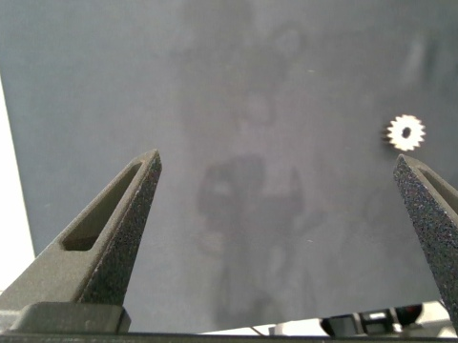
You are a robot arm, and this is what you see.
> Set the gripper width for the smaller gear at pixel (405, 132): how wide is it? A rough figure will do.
Something like 0.04 metres.
